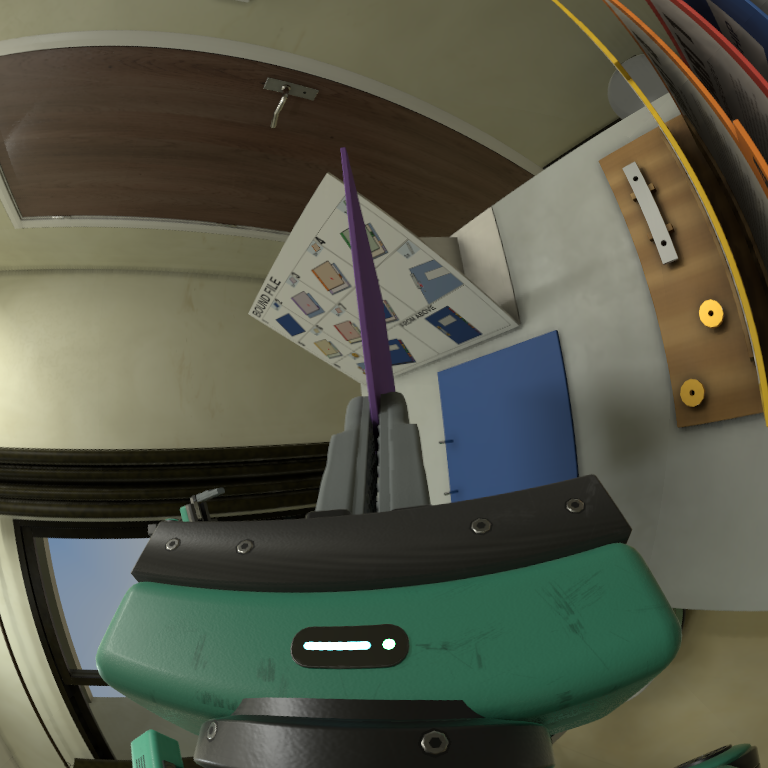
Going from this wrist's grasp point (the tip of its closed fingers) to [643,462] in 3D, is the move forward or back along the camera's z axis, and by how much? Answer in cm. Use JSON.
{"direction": "forward", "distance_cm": 14.1}

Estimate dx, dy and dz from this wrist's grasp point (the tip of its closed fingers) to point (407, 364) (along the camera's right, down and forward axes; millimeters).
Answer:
(44, -48, 483)

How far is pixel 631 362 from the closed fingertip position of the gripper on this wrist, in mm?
307

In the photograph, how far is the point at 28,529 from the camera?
977 millimetres

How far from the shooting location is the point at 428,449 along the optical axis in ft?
2.037

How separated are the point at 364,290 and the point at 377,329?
0.177 feet

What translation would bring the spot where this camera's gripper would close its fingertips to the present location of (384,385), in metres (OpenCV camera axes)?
(0.002, -0.012, 0.041)

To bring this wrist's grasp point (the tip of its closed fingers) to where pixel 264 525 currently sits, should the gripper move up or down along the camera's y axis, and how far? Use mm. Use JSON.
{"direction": "down", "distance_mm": 19}

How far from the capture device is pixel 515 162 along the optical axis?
109.9 centimetres

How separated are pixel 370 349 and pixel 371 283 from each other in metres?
0.089

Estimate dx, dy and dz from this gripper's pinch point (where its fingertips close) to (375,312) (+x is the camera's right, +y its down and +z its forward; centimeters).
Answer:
(-0.3, -5.7, 5.7)

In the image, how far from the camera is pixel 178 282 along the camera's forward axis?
1580 mm

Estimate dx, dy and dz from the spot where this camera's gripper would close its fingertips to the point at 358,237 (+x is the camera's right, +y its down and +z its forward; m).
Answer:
(-0.011, -0.087, 0.010)

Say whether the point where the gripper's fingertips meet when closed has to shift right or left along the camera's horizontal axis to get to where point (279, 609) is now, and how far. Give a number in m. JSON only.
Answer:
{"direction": "left", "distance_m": 0.016}

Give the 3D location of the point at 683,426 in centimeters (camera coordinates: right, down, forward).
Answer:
(28.3, 4.0, 26.2)

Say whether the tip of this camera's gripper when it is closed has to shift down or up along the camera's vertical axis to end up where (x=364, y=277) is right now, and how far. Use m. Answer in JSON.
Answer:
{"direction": "up", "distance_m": 0.066}

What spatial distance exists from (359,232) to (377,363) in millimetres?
73

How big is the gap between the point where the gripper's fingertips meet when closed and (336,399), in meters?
1.768

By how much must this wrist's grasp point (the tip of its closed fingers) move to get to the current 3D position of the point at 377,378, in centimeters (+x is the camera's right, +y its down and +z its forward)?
(-0.1, -1.6, 0.0)

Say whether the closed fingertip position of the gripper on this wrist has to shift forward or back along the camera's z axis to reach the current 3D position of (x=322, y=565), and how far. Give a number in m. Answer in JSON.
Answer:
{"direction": "back", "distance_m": 0.100}
